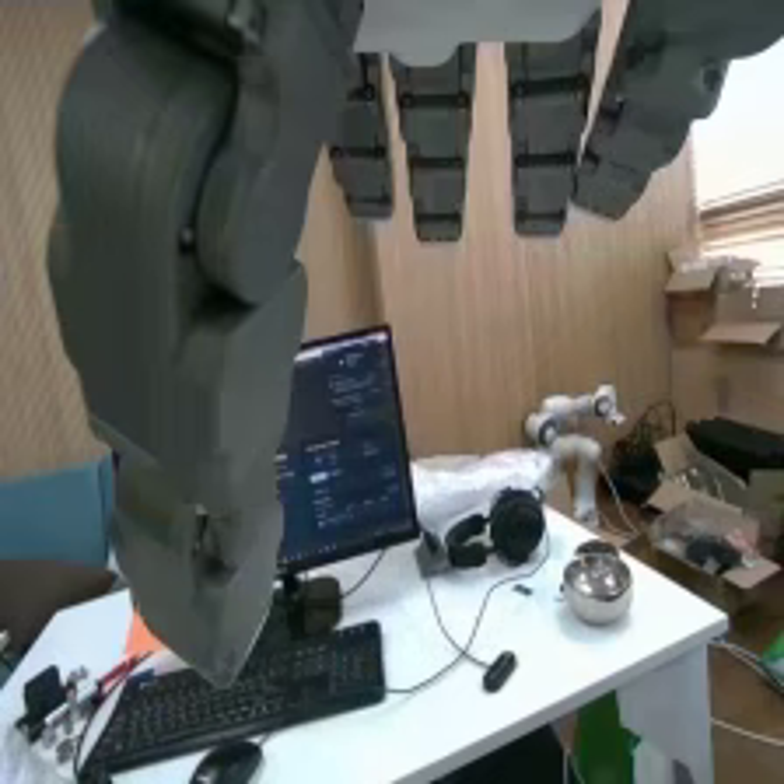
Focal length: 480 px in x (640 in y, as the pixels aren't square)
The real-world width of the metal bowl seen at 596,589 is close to 10.5cm.
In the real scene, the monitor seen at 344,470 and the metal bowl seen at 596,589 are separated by 47.2cm, point to point.
